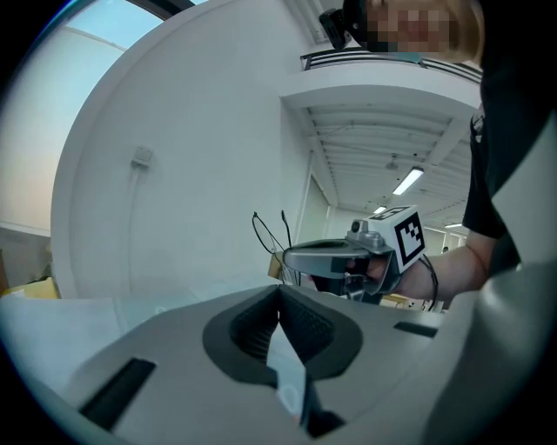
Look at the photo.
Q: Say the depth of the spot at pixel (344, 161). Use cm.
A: The spot at pixel (344, 161) is at a depth of 219.5 cm.
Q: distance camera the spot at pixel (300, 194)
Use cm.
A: The camera is separated from the spot at pixel (300, 194) by 187.0 cm.
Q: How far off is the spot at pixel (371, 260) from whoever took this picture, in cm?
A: Measured from the camera, the spot at pixel (371, 260) is 14.1 cm away.
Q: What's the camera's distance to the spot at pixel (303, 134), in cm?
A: The spot at pixel (303, 134) lies at roughly 159.2 cm from the camera.
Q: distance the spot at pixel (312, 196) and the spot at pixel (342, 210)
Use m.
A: Measured point to point, the spot at pixel (312, 196) and the spot at pixel (342, 210) are 2.293 m apart.
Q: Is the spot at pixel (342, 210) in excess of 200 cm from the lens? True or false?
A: True
